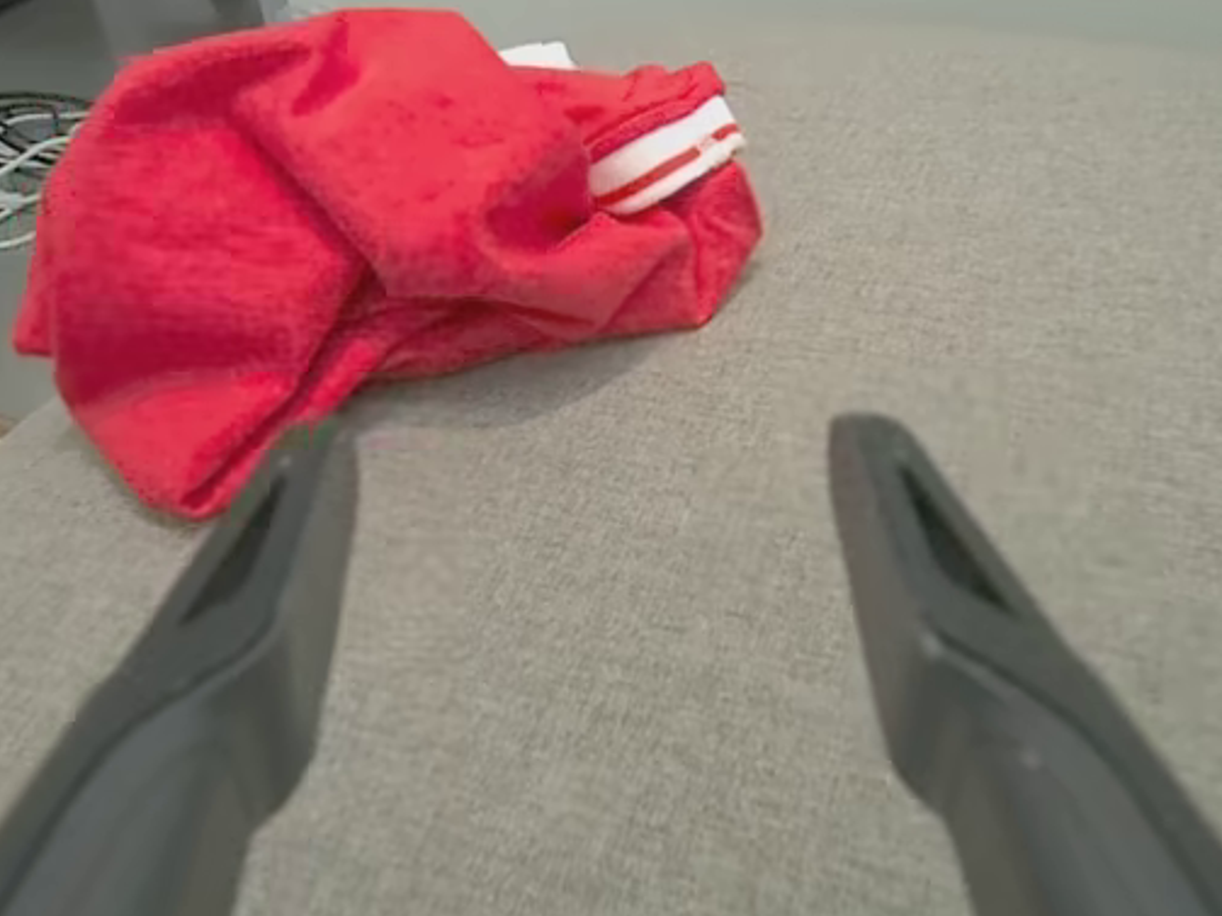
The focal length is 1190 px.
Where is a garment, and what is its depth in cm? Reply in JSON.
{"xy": [375, 215], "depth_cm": 25.6}
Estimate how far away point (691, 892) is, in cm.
18.8
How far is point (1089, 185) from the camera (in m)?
0.341
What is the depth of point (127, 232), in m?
0.262
